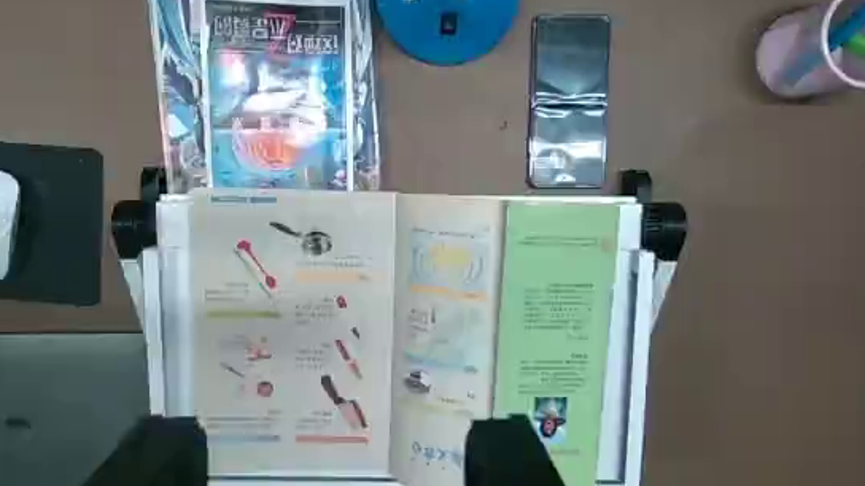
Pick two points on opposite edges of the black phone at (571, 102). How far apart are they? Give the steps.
True size ≈ 7.6 cm
Opposite edges: (529, 101), (607, 103)
Size in the image = √((607 - 529)² + (103 - 101)²) = 78 px
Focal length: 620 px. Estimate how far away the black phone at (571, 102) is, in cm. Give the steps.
Depth = focal length × true size / size in the image = 620 × 7.6 / 78 = 60.4 cm
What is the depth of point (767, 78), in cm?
59.6
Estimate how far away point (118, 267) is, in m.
0.64
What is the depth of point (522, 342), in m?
0.46
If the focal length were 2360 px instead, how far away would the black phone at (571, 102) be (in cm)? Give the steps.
Depth = focal length × true size / size in the image = 2360 × 7.6 / 78 = 229.9 cm
